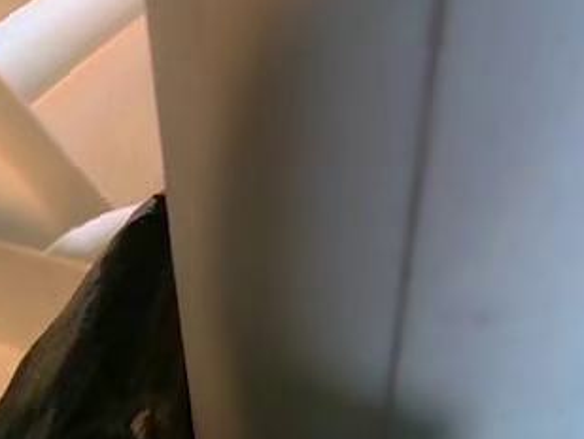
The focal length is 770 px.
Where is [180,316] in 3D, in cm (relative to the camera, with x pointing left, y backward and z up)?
(0.9, -6.4, -0.8)

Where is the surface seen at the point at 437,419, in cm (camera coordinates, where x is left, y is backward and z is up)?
(-1.0, -5.5, -1.4)

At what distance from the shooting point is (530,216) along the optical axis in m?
0.049

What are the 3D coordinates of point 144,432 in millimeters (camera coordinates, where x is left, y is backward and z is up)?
(11, -60, -16)

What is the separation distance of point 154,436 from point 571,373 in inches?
1.22

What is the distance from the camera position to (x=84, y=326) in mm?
65

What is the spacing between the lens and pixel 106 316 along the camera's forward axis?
0.212 feet

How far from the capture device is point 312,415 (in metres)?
0.057

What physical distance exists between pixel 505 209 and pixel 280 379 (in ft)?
0.067

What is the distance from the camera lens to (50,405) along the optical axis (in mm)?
61

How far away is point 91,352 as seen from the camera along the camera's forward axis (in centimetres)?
6.2

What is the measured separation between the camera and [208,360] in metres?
0.061

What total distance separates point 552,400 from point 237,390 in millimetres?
23

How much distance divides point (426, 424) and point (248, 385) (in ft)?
0.044

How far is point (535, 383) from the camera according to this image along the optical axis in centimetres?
5.4

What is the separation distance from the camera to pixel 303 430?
0.192ft

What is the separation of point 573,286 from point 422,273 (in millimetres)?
10
